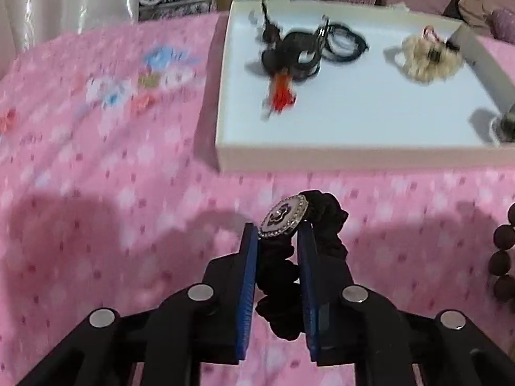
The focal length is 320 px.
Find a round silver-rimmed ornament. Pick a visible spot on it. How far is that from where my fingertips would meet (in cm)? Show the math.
Where the fingertips would meet: at (275, 238), depth ≈ 13.1 cm
Round silver-rimmed ornament: at (283, 217), depth ≈ 12.4 cm
Ahead = object depth − fingertip depth = 12.4 − 13.1 = -0.7 cm
Right of the fingertips ≈ 0.3 cm
Down from the fingertips ≈ -1.1 cm
Total distance = √(ahead² + right² + down²) = √((-0.7)² + 0.3² + (-1.1)²) = 1.3 cm
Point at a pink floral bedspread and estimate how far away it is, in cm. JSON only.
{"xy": [69, 187], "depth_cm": 20.8}
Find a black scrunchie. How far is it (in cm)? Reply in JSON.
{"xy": [277, 291], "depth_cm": 10.7}
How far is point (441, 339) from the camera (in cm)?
5.7
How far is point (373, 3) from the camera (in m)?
1.058
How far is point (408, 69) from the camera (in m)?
0.327
